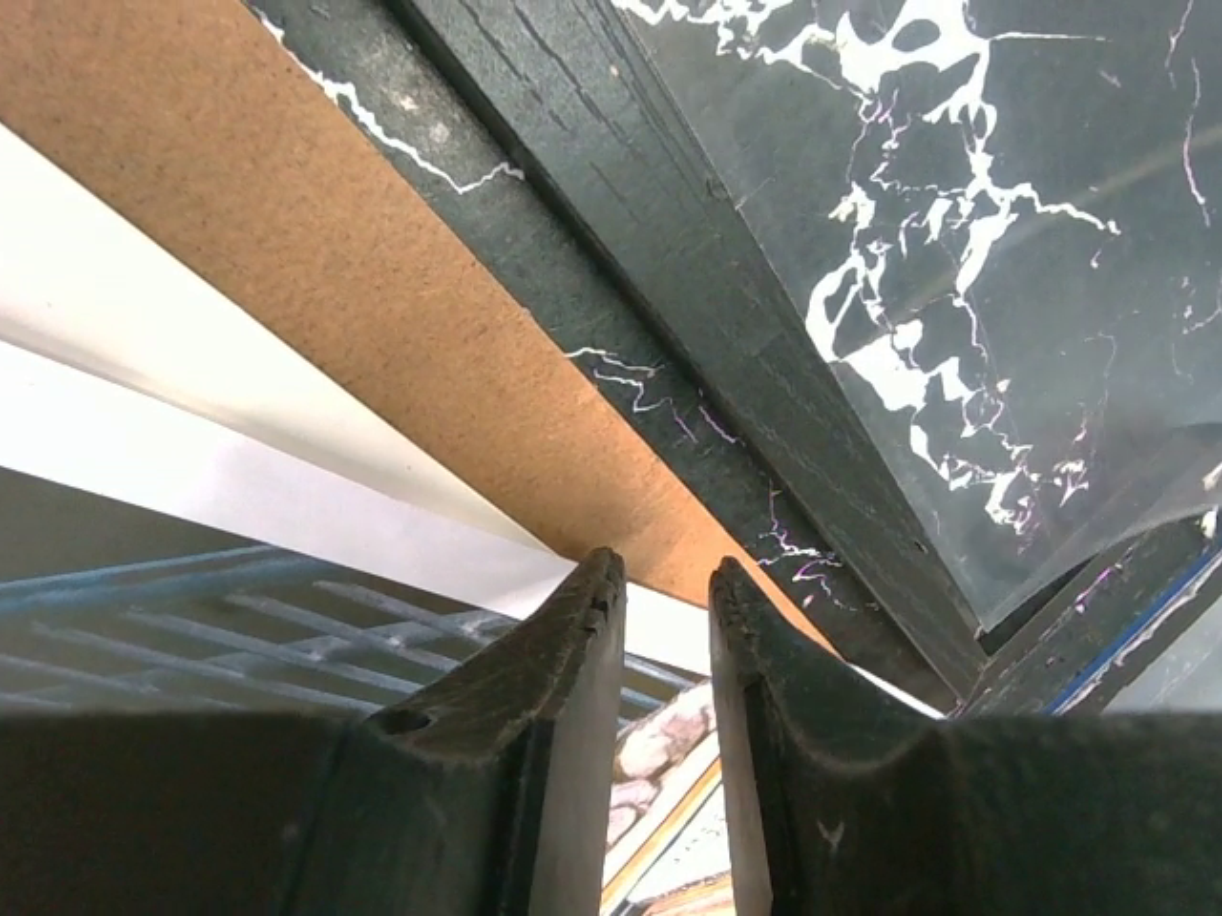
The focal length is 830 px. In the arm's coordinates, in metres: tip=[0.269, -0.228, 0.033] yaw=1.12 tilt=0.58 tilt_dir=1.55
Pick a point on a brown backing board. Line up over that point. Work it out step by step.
Brown backing board: pixel (153, 94)
Where the gripper would land: (626, 519)
Offset right in the image ≈ -0.053 m
Offset up in the image ≈ 0.083 m
Image right, in the arm's axes = (cos(yaw), sin(yaw)) = (cos(1.12), sin(1.12)) = (0.436, 0.900)
Image up, in the arm's axes = (-sin(yaw), cos(yaw)) = (-0.900, 0.436)
Move = offset right · image right + offset up · image up = -0.053 · (0.436, 0.900) + 0.083 · (-0.900, 0.436) = (-0.098, -0.012) m
Target = tip + move = (0.269, -0.228) + (-0.098, -0.012) = (0.171, -0.240) m
Length of the move = √((-0.098)² + (-0.012)²) = 0.099 m
Lined up to begin with (within 0.02 m)? 0.099 ≥ 0.02, so no
